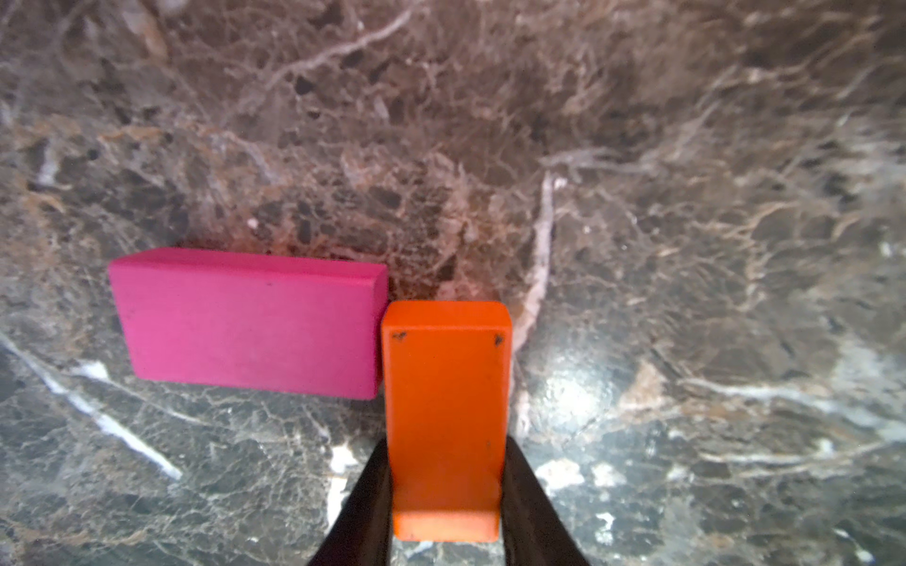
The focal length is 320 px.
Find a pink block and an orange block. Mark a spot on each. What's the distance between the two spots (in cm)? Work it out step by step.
Pink block: pixel (247, 321), depth: about 7.2 cm
Orange block: pixel (448, 340), depth: about 7.0 cm
Gap in the image plane: about 4.6 cm
Depth gap = 7.2 - 7.0 = 0.2 cm
Distance = sqrt(gap in the image plane^2 + depth gap^2) = sqrt(4.6^2 + 0.2^2) = 4.6 cm
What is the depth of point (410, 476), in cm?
8.0
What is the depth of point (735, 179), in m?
0.072
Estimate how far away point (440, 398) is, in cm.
7.4
